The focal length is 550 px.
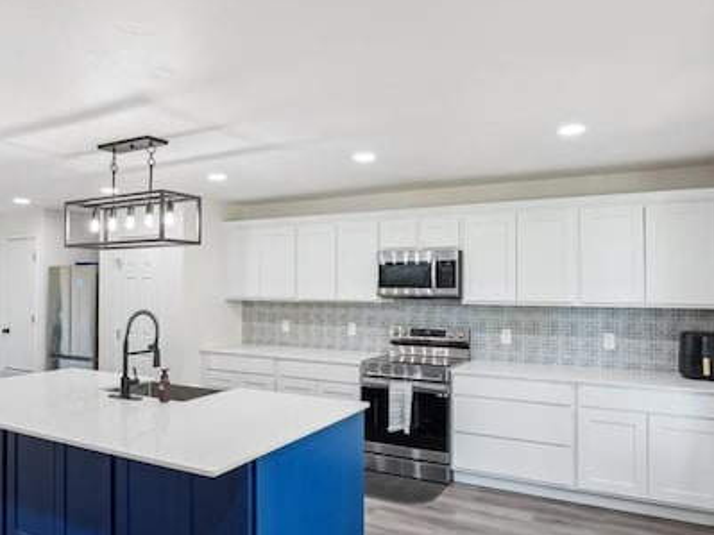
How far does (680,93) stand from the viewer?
2531mm

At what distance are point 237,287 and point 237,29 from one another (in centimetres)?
388

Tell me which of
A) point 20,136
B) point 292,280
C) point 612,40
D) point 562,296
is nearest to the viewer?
point 612,40

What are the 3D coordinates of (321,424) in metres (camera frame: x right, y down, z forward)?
(-0.16, 0.72, 2.48)

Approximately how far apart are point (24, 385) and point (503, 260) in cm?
341

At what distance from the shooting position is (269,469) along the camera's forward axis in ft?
7.20

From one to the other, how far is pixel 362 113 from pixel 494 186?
2.10 meters

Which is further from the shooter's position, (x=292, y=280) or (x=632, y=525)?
(x=292, y=280)

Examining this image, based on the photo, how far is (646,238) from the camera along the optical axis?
3.76 metres

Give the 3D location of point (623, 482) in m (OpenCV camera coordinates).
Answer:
(1.75, 1.41, 3.50)

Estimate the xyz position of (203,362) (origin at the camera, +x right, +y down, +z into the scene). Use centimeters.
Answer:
(-148, 92, 532)

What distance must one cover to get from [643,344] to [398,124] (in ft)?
8.24

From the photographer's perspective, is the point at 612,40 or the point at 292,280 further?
the point at 292,280

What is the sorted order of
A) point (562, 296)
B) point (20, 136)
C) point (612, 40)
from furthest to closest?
point (562, 296) > point (20, 136) > point (612, 40)

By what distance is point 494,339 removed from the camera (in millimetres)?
4526

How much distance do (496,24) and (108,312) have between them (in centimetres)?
501

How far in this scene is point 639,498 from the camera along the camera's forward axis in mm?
3463

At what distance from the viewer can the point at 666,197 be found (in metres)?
3.70

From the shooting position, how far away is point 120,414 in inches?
107

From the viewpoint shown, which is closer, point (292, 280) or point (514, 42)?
point (514, 42)

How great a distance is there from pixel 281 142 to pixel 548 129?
5.14 feet

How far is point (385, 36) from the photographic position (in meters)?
1.99

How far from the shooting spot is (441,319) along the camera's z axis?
4734 millimetres
